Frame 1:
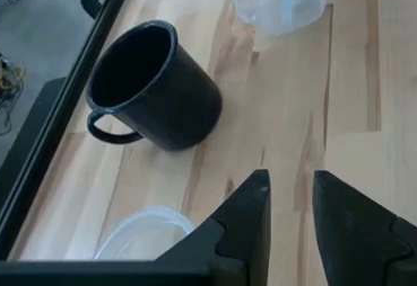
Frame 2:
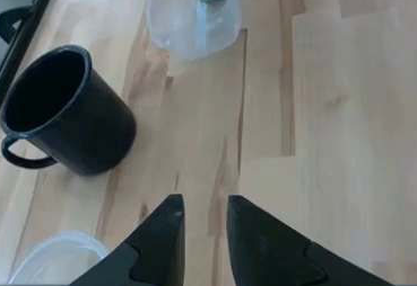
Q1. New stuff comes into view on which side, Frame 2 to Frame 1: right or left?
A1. left

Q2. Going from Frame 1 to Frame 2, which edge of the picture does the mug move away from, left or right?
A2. right

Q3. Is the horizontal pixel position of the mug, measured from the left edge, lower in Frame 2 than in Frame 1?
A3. yes

